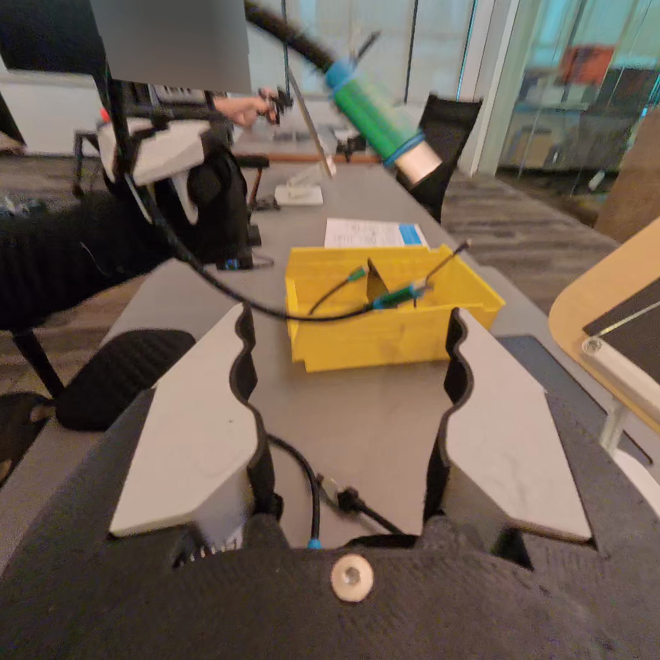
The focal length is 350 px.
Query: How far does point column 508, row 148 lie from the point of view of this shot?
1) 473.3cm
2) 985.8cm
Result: 1
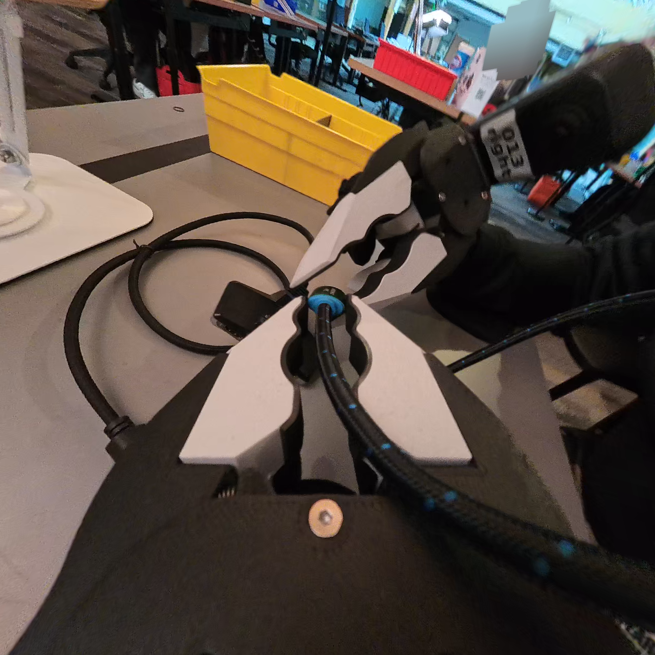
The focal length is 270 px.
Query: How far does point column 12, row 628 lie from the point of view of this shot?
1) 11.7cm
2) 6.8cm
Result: 1
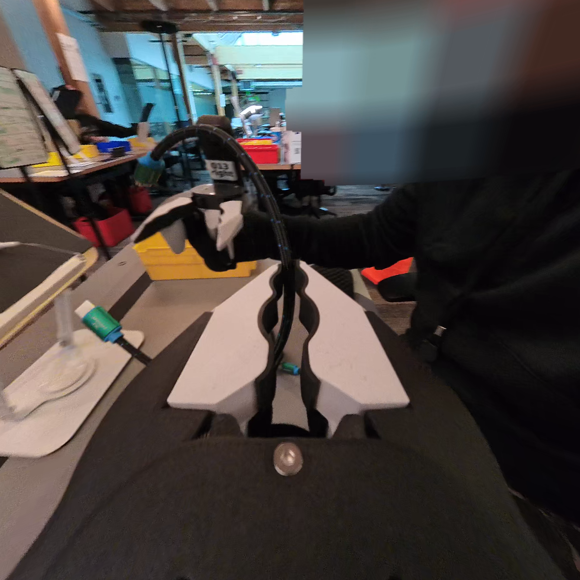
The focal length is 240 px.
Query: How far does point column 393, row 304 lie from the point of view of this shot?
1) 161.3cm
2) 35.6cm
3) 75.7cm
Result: 1
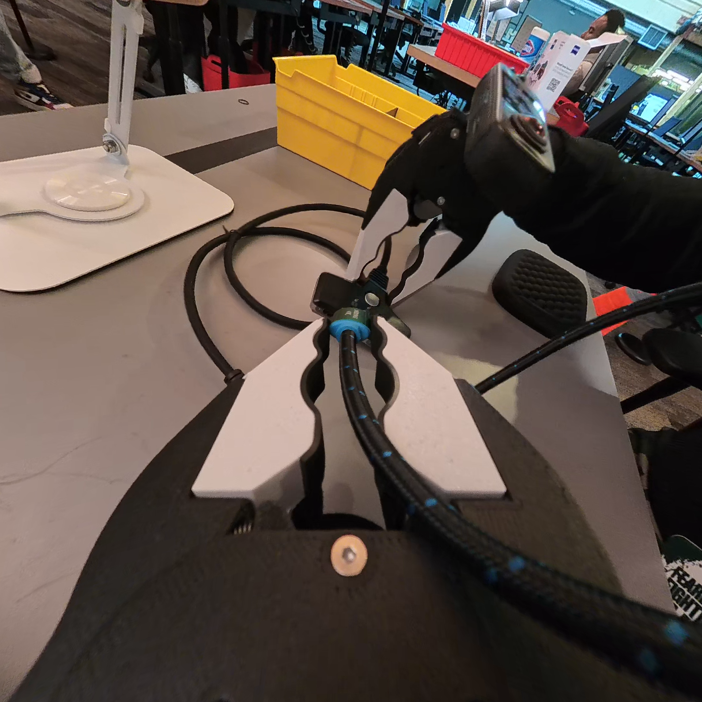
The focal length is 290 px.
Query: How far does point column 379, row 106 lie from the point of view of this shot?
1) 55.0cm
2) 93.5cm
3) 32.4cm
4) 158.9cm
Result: 1
